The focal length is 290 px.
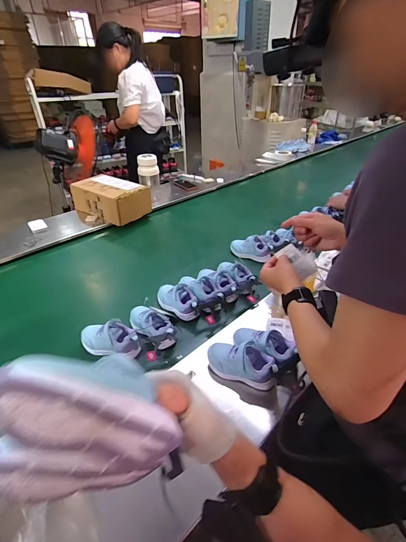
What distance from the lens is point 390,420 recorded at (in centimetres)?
34.8

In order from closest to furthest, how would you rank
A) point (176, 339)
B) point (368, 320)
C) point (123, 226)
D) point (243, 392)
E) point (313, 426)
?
1. point (368, 320)
2. point (313, 426)
3. point (243, 392)
4. point (176, 339)
5. point (123, 226)

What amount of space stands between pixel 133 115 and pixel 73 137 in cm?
36.5

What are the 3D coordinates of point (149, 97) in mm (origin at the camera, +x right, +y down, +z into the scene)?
(-316, -1019, 1737)

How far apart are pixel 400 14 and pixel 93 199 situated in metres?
1.138

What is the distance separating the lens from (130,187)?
126.9 centimetres

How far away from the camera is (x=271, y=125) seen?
2107 mm

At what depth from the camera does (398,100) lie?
13.01 inches

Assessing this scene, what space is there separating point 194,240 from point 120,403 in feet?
3.262

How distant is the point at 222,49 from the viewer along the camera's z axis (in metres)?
2.360

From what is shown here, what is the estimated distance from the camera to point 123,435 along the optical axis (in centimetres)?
23.4

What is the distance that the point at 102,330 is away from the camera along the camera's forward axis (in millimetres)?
688

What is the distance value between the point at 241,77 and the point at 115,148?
111.1 cm

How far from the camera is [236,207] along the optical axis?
6.109 ft

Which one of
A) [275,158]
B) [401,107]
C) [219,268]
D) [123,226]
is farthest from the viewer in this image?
[275,158]

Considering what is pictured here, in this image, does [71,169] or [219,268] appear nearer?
[219,268]

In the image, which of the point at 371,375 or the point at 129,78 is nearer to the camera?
the point at 371,375

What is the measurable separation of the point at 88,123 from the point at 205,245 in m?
1.025

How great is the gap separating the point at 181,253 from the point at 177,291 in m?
0.299

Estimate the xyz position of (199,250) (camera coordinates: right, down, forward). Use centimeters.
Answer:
(-1.4, -8.0, 112.2)

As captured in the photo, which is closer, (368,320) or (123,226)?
(368,320)

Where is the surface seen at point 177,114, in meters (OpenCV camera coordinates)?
(-0.213, -1.303, 2.456)

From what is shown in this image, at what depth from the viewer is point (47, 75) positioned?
1.969 metres
